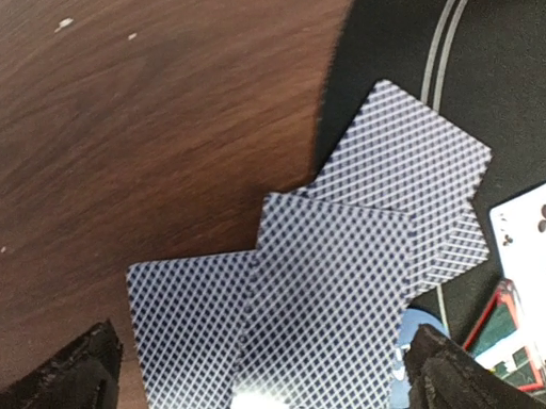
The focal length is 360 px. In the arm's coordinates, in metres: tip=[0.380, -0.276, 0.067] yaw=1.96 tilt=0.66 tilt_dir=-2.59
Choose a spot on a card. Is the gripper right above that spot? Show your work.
Card: at (326, 303)
Going straight down, the gripper lands at: (276, 319)
Offset right in the picture ≈ 0.020 m
Offset up in the picture ≈ 0.007 m
Picture right, in the arm's axes = (cos(yaw), sin(yaw)) = (cos(1.96), sin(1.96)) = (-0.379, 0.925)
Picture up, in the arm's axes = (-sin(yaw), cos(yaw)) = (-0.925, -0.379)
Move = offset right · picture right + offset up · picture up = 0.020 · (-0.379, 0.925) + 0.007 · (-0.925, -0.379) = (-0.014, 0.016) m
Goal = tip + move = (0.380, -0.276) + (-0.014, 0.016) = (0.366, -0.260) m
Length of the move = √((-0.014)² + 0.016²) = 0.021 m
Lined up (within 0.02 m)? 0.021 ≥ 0.02, so no
